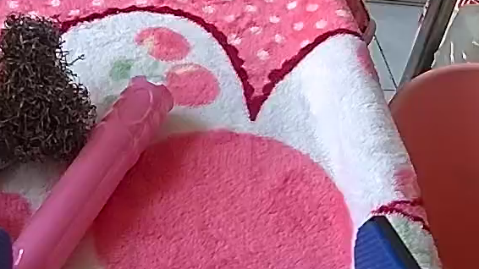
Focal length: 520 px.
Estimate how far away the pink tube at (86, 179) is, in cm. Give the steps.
Physical size ≈ 2.1 cm
Edges: (68, 166), (110, 196)
Apparent size = √((110 − 68)² + (196 − 166)²) = 52 px
Depth = focal length × physical size / apparent size = 520 × 2.1 / 52 = 21.0 cm
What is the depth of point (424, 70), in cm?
72.1
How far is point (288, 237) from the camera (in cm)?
20.8
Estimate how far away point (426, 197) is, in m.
0.413
